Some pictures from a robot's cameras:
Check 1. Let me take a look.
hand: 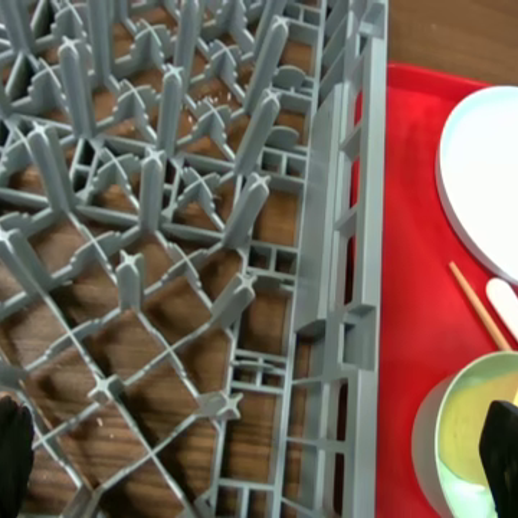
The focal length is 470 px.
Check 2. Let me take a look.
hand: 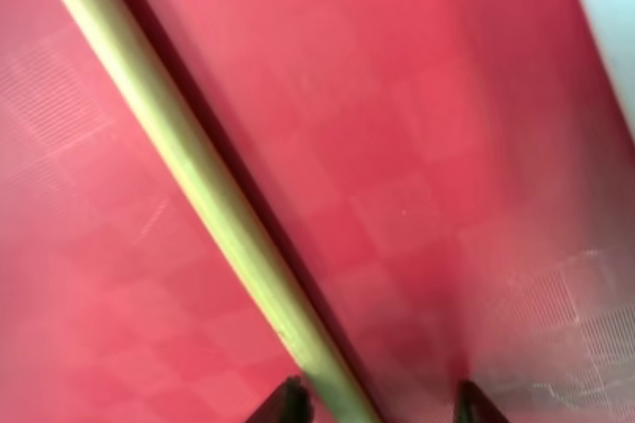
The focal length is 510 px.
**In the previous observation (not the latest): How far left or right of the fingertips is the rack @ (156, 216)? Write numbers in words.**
Six centimetres to the left

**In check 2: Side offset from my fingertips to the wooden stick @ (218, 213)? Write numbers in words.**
Two centimetres to the left

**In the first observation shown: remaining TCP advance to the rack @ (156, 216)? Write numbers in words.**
Nineteen centimetres

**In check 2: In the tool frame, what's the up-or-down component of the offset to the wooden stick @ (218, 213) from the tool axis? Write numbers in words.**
Four centimetres up

